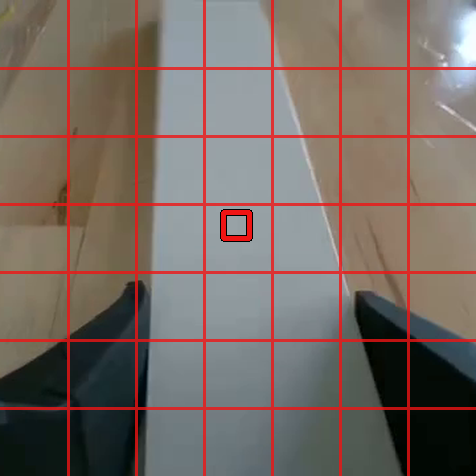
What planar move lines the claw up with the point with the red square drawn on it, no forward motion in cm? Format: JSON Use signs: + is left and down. {"left_cm": 0.5, "down_cm": -1.8}
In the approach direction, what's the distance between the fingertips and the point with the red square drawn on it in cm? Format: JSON {"estimate_cm": 1.5}
